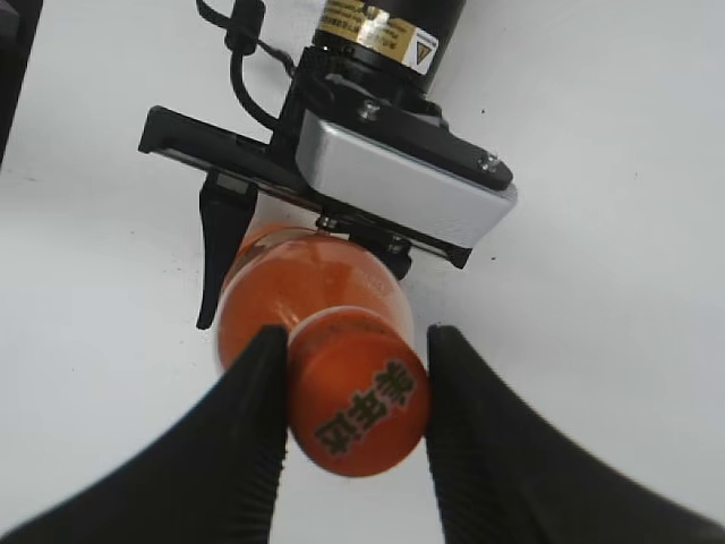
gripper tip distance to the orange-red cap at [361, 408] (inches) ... 0.7
